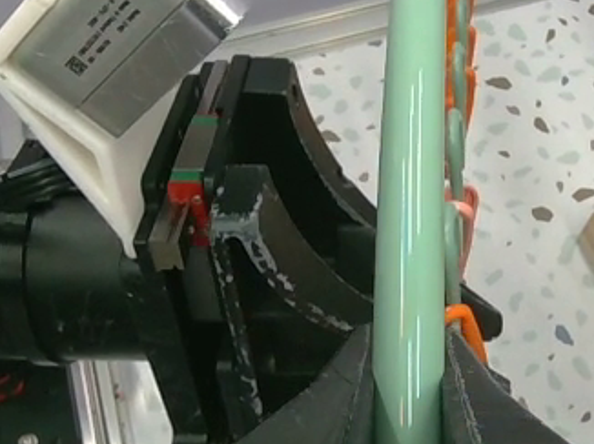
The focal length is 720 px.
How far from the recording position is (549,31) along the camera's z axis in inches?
27.00

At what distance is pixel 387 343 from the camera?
0.110m

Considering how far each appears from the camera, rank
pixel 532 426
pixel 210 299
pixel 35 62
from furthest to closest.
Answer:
pixel 210 299, pixel 35 62, pixel 532 426

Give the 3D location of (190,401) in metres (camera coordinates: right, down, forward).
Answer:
(-0.028, 0.049, 0.200)

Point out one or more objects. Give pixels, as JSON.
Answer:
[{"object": "wavy green hanger", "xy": [418, 173]}]

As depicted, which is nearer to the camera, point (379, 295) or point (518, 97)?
point (379, 295)

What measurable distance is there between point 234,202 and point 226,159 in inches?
0.87

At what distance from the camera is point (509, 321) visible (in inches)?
22.48

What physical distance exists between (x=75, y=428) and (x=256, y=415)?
413 millimetres

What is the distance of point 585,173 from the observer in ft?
2.027

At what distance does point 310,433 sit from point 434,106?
6.5cm

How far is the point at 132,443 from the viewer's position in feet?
1.862

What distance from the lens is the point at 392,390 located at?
107 mm

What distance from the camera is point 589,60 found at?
667mm

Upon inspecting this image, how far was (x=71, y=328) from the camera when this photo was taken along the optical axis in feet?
0.659

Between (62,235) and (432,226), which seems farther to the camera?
(62,235)

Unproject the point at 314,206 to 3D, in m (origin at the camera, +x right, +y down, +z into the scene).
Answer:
(0.006, -0.004, 0.217)

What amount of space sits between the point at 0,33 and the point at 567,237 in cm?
54.0
